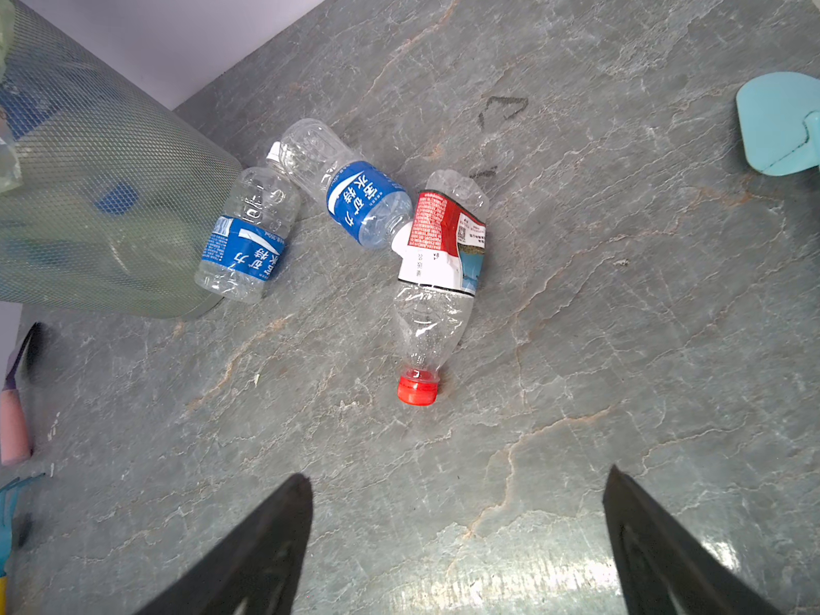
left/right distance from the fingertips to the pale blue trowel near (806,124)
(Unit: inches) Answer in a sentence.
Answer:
To be in line with the pale blue trowel near (806,124), the fingertips should slide 8.7 inches to the right.
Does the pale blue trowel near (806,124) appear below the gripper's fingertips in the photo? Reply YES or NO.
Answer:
NO.
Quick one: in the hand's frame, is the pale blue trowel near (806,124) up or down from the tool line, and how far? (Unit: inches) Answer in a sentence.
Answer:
The TCP, moving up or down in gripper coordinates to center on the pale blue trowel near (806,124), needs to go 3.1 inches up.
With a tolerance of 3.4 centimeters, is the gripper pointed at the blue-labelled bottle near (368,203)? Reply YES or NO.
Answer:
NO.
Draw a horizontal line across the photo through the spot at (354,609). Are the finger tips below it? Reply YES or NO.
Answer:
NO.
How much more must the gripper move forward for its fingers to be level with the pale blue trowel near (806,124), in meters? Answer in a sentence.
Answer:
Depth-wise, along the approach, the pale blue trowel near (806,124) lies in front of the fingers by 0.174 meters.
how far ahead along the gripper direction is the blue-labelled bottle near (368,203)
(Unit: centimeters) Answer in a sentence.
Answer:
In the pointing direction, the distance still to close between the jaws and the blue-labelled bottle near (368,203) is 23.5 centimeters.
